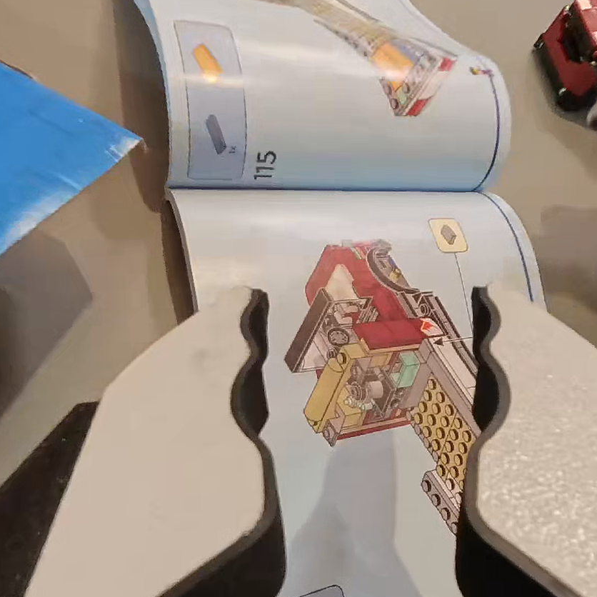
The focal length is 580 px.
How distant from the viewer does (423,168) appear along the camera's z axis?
0.686ft

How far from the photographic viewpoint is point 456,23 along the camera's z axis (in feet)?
0.983

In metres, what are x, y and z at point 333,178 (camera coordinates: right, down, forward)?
(0.014, -0.041, 0.201)

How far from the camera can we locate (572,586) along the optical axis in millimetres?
59

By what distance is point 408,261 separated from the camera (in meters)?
0.193

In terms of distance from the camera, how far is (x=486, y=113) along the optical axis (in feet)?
0.708

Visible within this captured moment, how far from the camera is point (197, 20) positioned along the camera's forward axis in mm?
191

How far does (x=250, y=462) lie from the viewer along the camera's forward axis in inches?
3.18

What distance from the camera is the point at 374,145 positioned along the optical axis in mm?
199

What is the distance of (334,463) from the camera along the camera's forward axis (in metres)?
0.163
